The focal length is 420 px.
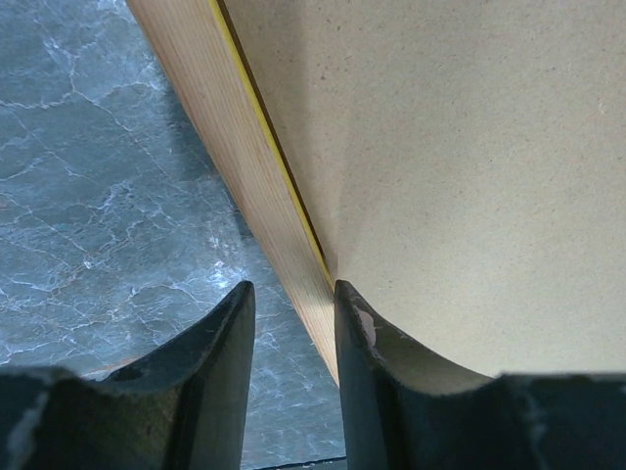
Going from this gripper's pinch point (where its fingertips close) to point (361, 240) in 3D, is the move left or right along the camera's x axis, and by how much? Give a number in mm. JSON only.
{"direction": "right", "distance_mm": 25}

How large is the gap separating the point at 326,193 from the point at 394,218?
2.7cm

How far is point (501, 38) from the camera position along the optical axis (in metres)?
0.106

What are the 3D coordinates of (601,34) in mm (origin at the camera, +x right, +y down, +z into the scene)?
(72, -50, 108)

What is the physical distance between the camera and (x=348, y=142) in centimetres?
12.4

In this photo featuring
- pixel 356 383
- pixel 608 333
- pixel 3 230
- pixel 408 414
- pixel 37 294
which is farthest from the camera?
pixel 608 333

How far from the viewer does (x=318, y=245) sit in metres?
0.154

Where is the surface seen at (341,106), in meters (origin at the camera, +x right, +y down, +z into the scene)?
(0.008, -0.035, 0.115)

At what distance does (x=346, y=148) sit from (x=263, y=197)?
29 millimetres

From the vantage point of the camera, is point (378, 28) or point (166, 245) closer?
point (378, 28)

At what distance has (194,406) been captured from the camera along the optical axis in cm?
5.9

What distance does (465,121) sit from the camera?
122 mm

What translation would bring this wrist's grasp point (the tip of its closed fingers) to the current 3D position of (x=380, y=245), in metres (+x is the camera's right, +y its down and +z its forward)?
(0.032, -0.015, 0.007)

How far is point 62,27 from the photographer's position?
96 mm

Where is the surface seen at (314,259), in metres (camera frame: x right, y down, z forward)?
(0.000, 0.009, 0.150)

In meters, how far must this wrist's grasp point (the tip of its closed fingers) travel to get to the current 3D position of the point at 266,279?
0.021

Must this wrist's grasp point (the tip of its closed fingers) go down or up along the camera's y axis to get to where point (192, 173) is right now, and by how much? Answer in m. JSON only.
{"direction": "up", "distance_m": 0.038}

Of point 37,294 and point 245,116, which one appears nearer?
point 245,116

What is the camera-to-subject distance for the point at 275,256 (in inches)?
5.81

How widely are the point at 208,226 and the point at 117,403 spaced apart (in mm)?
106

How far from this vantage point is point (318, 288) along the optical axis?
0.162 meters

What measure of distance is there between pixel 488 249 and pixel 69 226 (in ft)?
0.485

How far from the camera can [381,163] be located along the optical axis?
0.425ft

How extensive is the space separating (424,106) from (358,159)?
0.078 ft

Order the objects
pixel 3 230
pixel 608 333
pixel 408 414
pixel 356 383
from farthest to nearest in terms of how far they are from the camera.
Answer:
1. pixel 608 333
2. pixel 3 230
3. pixel 356 383
4. pixel 408 414

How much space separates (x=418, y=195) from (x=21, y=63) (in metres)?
0.116

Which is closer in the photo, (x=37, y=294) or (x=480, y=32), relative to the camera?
(x=480, y=32)
